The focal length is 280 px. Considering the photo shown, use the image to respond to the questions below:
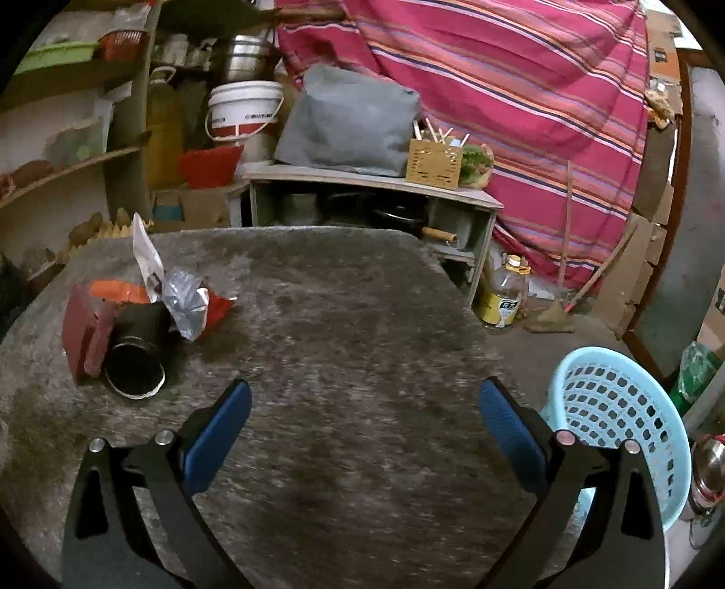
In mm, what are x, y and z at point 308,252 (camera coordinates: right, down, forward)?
(-82, -68, 405)

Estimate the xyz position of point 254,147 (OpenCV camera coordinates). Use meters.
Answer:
(-0.402, -0.551, 0.865)

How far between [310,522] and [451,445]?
0.348 feet

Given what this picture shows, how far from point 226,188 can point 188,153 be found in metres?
0.198

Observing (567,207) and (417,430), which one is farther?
(567,207)

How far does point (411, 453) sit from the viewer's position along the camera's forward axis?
0.163 metres

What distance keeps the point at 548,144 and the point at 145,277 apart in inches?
54.17

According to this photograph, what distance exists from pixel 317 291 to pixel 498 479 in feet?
0.861

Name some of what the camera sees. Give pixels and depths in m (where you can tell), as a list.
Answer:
- low cabinet [362, 190]
- bottle [505, 294]: 1.018 m
- black cup [136, 358]: 0.159 m
- light blue perforated basket [621, 417]

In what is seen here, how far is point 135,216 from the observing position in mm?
199

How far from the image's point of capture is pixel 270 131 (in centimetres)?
87.6

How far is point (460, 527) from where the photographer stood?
116mm

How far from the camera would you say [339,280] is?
344 millimetres

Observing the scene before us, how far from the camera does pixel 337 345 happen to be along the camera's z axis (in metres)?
0.248

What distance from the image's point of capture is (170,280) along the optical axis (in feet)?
0.601

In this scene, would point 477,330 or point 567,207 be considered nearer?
point 477,330

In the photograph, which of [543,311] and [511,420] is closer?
[511,420]

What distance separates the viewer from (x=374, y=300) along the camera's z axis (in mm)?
310
